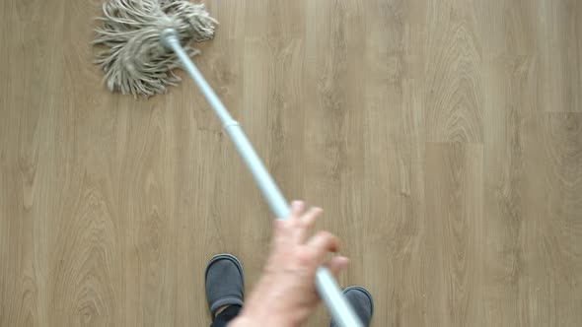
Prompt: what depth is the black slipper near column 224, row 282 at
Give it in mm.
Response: 1539 millimetres.

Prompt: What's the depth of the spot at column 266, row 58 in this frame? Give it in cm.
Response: 163.2 centimetres.

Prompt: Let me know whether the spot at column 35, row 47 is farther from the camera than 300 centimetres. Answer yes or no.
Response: No.

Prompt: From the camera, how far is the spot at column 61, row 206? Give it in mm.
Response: 1600 millimetres.

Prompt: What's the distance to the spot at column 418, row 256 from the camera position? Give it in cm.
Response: 160.7 centimetres.

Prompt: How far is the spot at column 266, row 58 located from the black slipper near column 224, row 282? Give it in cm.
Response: 65.6 centimetres.

